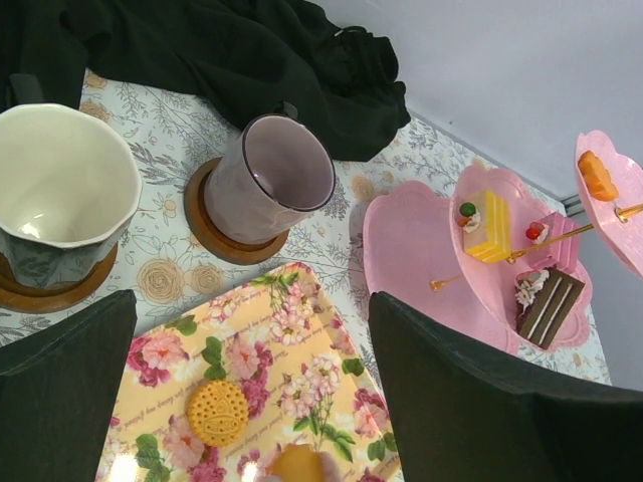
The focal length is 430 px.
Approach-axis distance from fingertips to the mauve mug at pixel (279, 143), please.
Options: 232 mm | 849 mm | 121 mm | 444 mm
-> 232 mm
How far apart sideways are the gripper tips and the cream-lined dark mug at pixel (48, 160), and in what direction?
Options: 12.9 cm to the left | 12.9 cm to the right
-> 12.9 cm to the left
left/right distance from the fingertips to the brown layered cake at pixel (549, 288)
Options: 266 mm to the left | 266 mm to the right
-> 266 mm to the right
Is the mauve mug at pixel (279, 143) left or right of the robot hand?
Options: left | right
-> right
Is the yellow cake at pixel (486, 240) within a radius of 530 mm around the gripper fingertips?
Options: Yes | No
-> Yes
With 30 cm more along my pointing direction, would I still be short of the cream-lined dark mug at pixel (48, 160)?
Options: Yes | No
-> No
